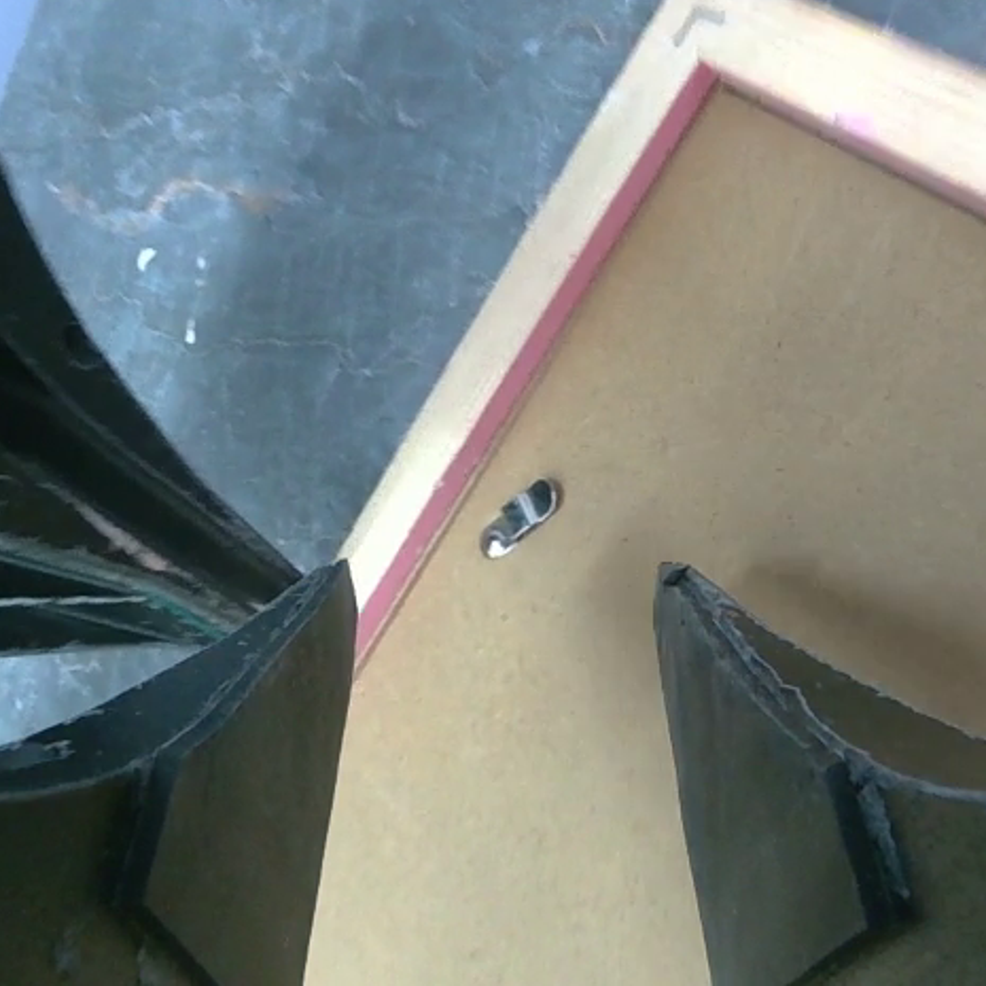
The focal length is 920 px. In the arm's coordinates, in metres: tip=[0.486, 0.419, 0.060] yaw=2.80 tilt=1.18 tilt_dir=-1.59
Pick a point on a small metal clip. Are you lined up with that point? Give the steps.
Small metal clip: pixel (533, 503)
Where the gripper would land if lowered vertically: (613, 594)
Error right in the picture ≈ -0.018 m
Error up in the picture ≈ 0.019 m
Picture right, in the arm's axes = (cos(yaw), sin(yaw)) = (cos(2.80), sin(2.80)) = (-0.942, 0.335)
Picture up, in the arm's axes = (-sin(yaw), cos(yaw)) = (-0.335, -0.942)
Move = error right × picture right + error up × picture up = -0.018 × (-0.942, 0.335) + 0.019 × (-0.335, -0.942) = (0.011, -0.024) m
Goal = tip + move = (0.486, 0.419) + (0.011, -0.024) = (0.497, 0.395) m
Distance to move = √(0.011² + (-0.024)²) = 0.026 m
Lined up (within 0.02 m)? 0.026 ≥ 0.02, so no
